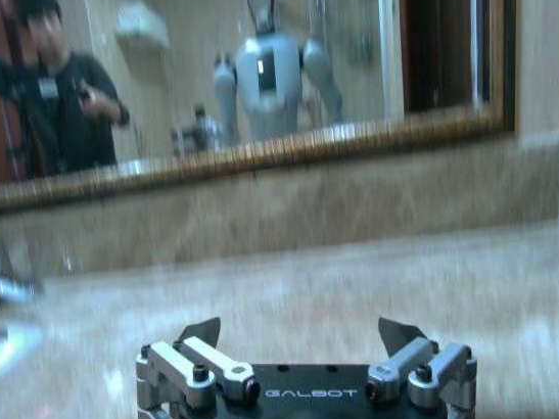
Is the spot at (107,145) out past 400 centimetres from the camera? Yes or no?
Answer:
No.
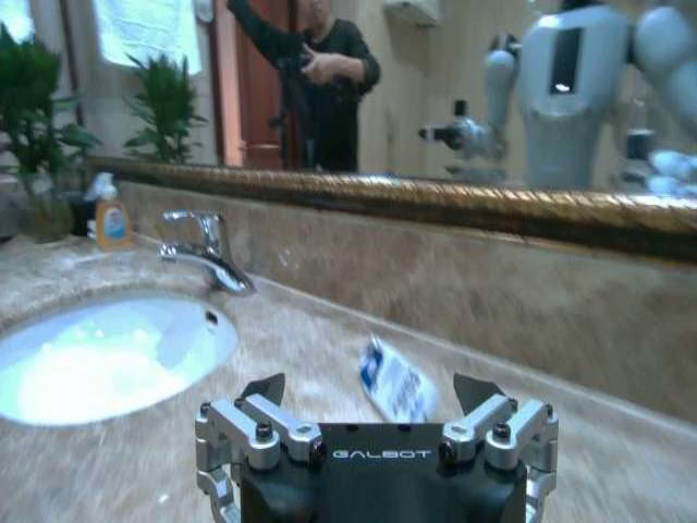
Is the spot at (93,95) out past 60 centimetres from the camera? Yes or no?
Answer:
Yes.
